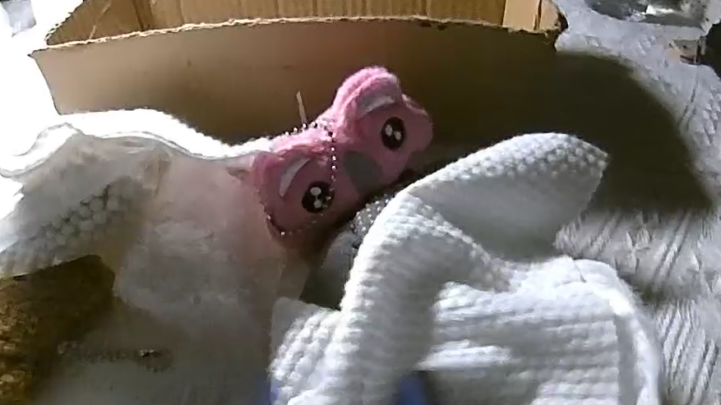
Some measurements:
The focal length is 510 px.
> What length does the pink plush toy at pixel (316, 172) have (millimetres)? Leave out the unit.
69
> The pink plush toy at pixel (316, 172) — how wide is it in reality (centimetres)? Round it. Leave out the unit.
3
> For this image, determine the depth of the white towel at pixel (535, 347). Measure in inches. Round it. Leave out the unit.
5
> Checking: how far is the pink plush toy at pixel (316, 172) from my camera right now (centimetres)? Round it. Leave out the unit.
18
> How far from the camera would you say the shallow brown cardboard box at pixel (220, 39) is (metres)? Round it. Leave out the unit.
0.20
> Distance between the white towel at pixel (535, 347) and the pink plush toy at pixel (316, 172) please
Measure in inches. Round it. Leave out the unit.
4
